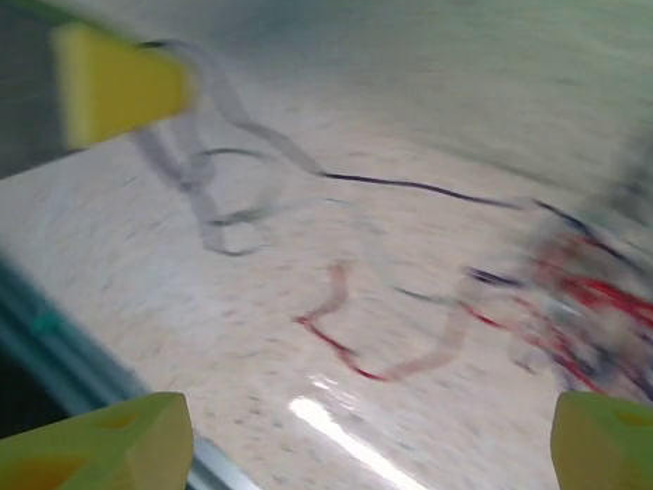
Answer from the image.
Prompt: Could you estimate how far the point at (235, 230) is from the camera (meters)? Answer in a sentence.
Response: The distance between the lens and the point at (235, 230) is 0.334 meters.

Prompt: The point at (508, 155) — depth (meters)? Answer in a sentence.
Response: The distance between the lens and the point at (508, 155) is 0.257 meters.

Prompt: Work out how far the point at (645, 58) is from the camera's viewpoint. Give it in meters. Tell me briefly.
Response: The point at (645, 58) is at a depth of 0.232 meters.

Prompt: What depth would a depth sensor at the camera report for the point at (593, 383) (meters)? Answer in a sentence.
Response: The z-distance from the camera to the point at (593, 383) is 0.227 meters.

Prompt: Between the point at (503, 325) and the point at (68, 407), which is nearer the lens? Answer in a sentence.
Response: Checking the point at (68, 407) against the point at (503, 325), the one with less depth is the point at (503, 325).

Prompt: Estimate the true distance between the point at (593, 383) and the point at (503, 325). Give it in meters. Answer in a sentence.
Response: distance from the point at (593, 383) to the point at (503, 325) is roughly 0.044 meters

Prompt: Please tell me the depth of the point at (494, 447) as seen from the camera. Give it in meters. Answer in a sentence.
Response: Seen from the camera, the point at (494, 447) lies at a depth of 0.244 meters.

